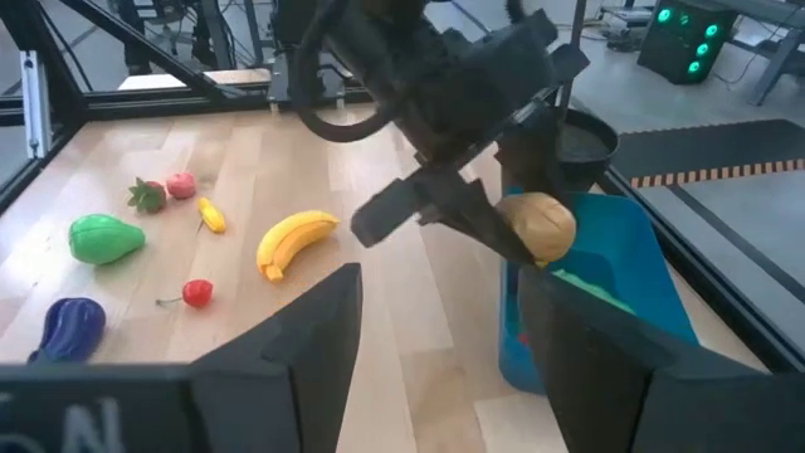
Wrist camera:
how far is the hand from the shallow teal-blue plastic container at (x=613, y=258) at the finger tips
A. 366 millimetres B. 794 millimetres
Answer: A. 366 millimetres
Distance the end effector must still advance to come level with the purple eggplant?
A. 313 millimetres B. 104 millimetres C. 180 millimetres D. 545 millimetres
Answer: C. 180 millimetres
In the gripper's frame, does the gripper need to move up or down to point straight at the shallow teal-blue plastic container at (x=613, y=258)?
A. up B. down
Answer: B. down
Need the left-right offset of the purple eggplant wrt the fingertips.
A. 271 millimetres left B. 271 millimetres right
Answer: A. 271 millimetres left
